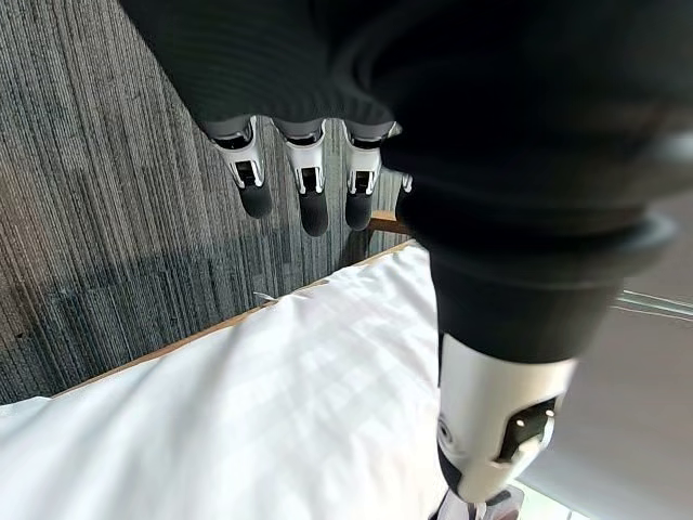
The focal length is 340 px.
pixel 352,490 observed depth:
24cm
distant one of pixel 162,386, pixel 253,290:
Pixel 253,290
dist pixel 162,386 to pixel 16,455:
10cm
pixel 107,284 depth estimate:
59cm
